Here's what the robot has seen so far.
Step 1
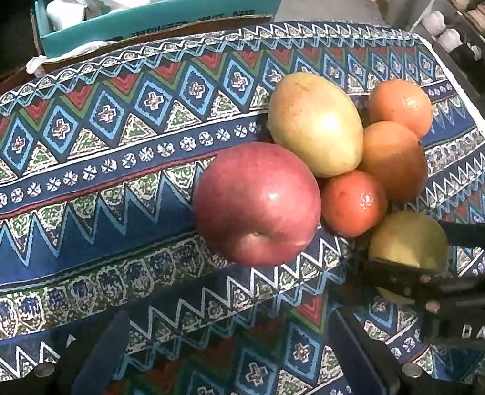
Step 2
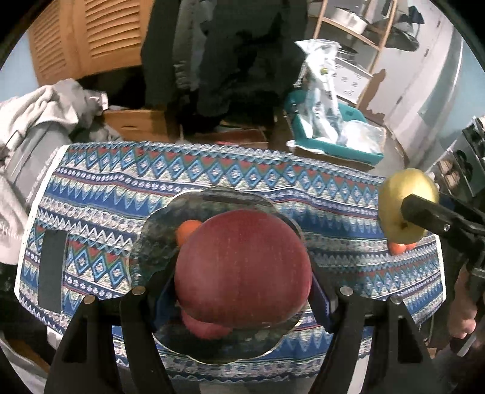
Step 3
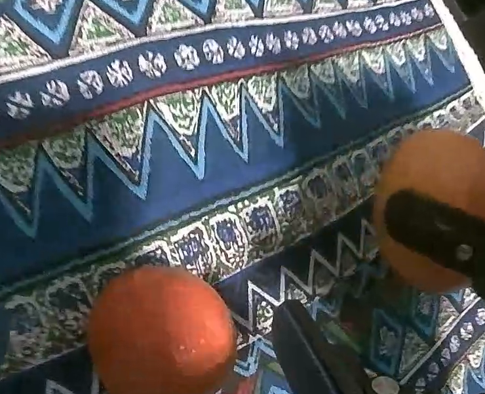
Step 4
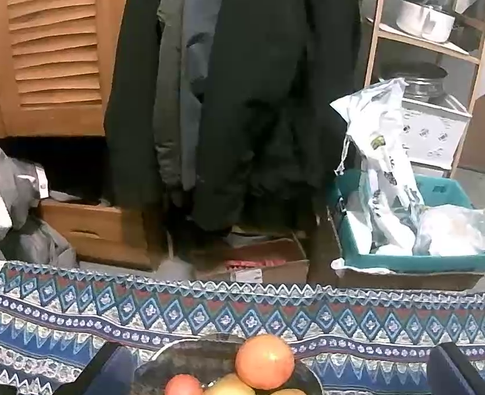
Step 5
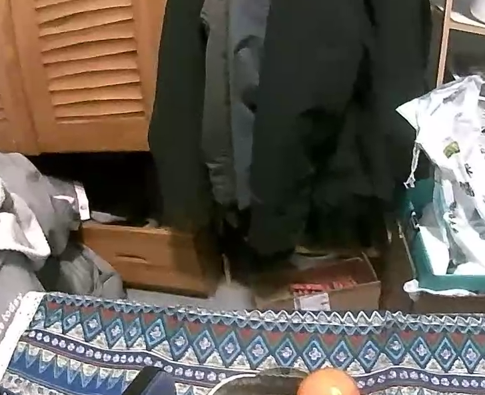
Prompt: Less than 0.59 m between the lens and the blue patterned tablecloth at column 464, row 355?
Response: yes

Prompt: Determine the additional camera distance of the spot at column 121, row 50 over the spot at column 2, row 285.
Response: The spot at column 121, row 50 is 0.176 m farther back.

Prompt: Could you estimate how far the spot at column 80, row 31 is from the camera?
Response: Around 0.725 m.

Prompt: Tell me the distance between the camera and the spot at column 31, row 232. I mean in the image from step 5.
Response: Estimated at 0.692 m.

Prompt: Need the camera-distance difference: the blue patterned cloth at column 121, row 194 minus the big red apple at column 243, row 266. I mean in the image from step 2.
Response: The blue patterned cloth at column 121, row 194 sits 0.220 m further back.

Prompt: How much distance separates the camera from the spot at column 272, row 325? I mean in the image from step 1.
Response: Maybe 0.179 m.

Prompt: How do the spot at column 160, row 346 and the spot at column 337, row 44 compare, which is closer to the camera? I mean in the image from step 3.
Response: The spot at column 160, row 346 is nearer.

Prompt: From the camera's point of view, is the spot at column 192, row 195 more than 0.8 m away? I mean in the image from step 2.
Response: no

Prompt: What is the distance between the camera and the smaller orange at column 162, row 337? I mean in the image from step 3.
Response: Approximately 0.109 m.

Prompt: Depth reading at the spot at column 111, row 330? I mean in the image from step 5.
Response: Close to 0.543 m.

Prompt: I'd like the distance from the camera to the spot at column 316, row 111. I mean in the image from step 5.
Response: 0.603 m or so.

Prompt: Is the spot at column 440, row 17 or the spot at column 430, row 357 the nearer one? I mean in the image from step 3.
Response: That's the spot at column 430, row 357.

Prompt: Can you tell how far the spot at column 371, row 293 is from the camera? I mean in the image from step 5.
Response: 0.840 m, roughly.

